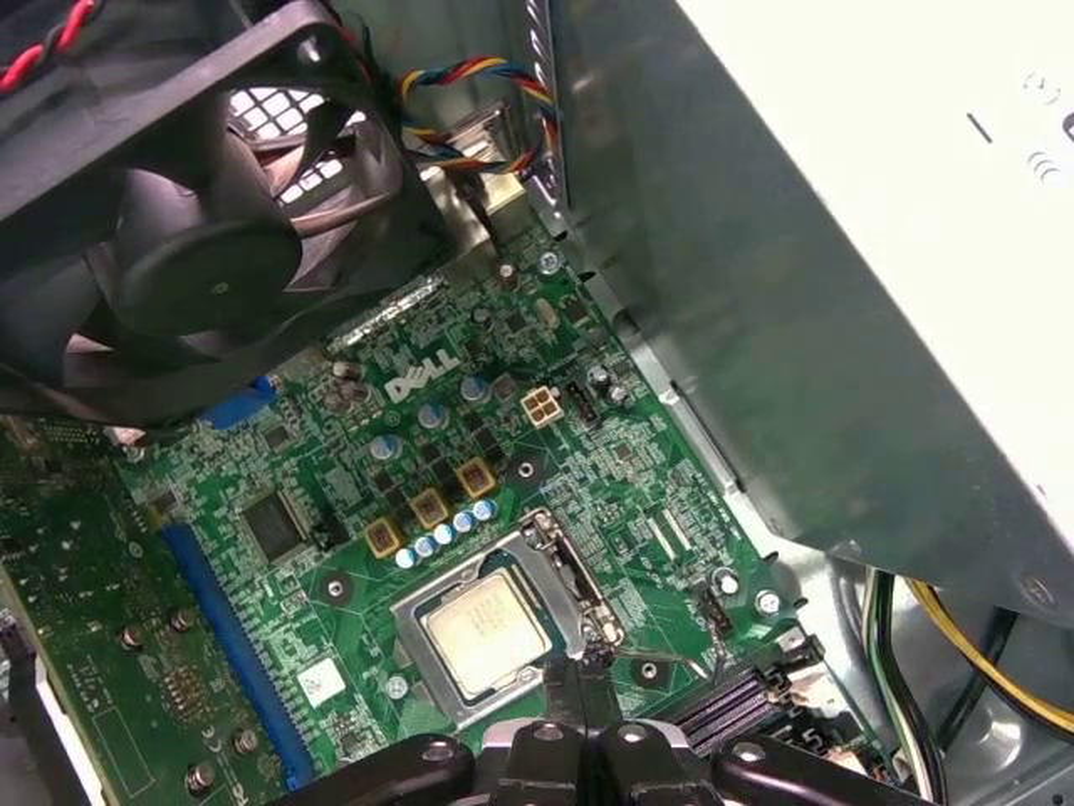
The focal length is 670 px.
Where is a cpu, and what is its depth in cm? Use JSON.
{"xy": [487, 635], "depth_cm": 21.2}
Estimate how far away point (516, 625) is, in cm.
21.2
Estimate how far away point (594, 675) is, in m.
0.136
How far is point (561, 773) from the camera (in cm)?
9.2
